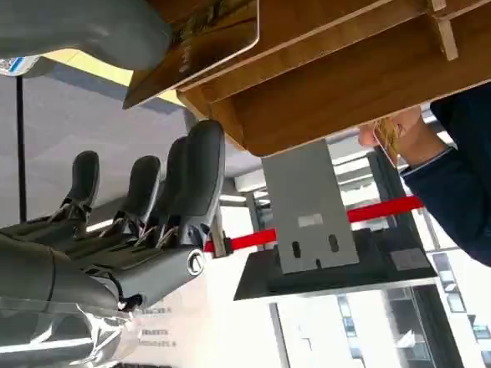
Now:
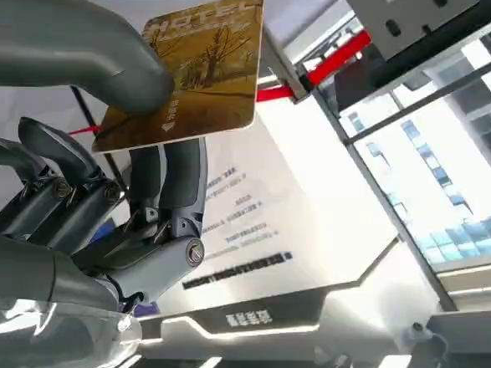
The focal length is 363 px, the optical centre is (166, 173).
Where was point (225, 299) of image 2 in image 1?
out of view
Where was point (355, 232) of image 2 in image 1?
out of view
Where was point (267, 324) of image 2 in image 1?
out of view
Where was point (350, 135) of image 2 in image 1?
hidden
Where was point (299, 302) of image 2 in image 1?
out of view
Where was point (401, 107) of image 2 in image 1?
hidden
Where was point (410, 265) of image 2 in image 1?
out of view
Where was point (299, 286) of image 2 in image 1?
out of view
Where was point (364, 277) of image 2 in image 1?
out of view
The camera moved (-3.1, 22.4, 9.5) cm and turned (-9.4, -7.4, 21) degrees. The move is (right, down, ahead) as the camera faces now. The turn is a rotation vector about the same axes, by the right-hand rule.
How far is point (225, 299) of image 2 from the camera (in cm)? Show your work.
Match in image 1: out of view, so can't triangulate
Depth ~ 312.3 cm
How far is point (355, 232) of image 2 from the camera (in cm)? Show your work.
Match in image 1: out of view, so can't triangulate
Depth ~ 252.8 cm
